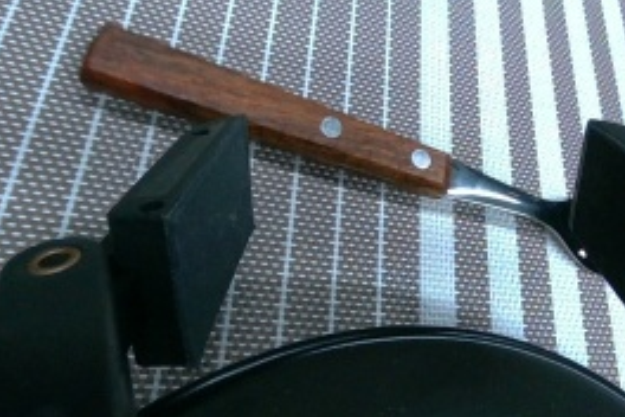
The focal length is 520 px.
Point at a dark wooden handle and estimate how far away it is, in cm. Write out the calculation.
Pixel: (152, 74)
Edges: (89, 51), (448, 171)
Span in the image = √((448 - 89)² + (171 - 51)²) = 379 px
True span ≈ 9.7 cm
Depth = focal length · true span / span in the image = 520 · 9.7 / 379 = 13.3 cm
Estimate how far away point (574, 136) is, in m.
0.187
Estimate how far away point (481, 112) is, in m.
0.173
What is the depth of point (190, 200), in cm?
7.3
